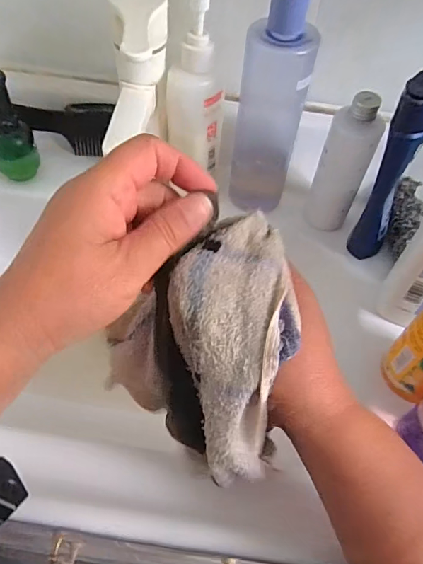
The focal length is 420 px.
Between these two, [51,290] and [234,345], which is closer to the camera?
[51,290]

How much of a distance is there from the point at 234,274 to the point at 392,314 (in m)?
0.24

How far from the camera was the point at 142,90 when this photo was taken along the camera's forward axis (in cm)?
43.2

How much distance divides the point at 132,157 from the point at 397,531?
236 mm

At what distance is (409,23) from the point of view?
0.48 metres

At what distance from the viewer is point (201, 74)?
0.43 meters

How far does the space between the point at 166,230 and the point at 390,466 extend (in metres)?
0.17

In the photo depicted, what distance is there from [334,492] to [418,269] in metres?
0.22

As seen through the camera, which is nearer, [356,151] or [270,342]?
[270,342]

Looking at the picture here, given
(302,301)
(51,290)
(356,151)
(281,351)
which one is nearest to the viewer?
(51,290)

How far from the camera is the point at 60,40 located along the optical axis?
531 millimetres

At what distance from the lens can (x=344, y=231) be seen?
516 millimetres

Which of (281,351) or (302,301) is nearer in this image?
(281,351)

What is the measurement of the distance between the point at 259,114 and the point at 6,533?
588 millimetres

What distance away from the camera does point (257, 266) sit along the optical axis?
23.9cm

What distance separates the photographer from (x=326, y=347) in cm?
24.5

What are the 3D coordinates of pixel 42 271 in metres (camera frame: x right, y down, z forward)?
(-0.078, -0.003, 0.197)

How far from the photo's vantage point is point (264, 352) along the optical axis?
0.726 ft

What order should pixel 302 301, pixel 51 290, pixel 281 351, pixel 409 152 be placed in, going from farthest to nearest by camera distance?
pixel 409 152 → pixel 302 301 → pixel 281 351 → pixel 51 290

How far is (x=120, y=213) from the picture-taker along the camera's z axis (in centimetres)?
21.9

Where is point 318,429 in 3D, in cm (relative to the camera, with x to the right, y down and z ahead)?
(5.9, 8.3, 22.6)

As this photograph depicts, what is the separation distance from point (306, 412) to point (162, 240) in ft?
0.40

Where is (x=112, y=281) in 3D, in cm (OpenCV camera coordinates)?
(-4.8, 0.2, 20.6)
